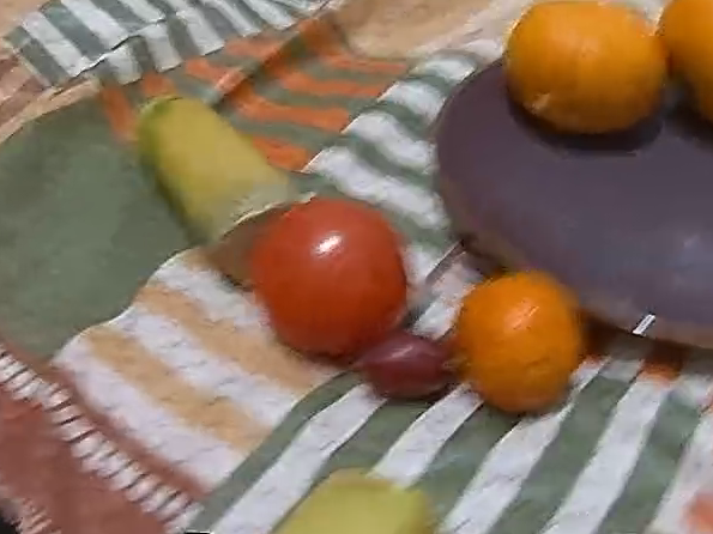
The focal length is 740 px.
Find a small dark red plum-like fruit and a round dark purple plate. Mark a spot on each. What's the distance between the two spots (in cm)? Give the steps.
Small dark red plum-like fruit: pixel (408, 362), depth ≈ 20.8 cm
Round dark purple plate: pixel (688, 248), depth ≈ 24.0 cm
Gap in the image plane ≈ 10.5 cm
Depth gap = 24.0 − 20.8 = 3.2 cm
Total distance = √(gap in the image plane² + depth gap²) = √(10.5² + 3.2²) = 11.0 cm
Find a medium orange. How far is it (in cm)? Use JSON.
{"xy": [517, 339], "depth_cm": 19.4}
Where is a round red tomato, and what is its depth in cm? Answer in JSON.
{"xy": [328, 274], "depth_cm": 20.6}
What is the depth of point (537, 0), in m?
0.370
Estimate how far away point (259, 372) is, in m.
0.219
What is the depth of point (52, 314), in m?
0.241
